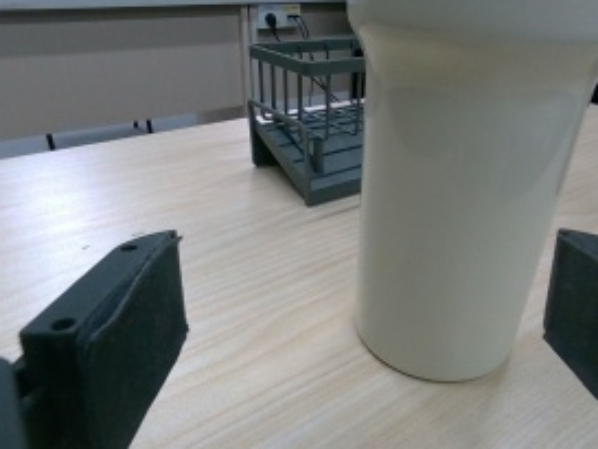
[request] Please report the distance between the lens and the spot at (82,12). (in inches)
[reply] 54.1 inches.
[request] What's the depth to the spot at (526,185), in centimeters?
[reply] 15.8 centimeters.
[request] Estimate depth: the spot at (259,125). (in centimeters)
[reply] 41.4 centimeters.
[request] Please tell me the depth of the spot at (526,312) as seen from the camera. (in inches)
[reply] 9.6 inches.
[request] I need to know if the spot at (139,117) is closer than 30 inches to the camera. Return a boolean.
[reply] False
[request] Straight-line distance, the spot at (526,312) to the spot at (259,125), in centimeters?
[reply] 26.5 centimeters.
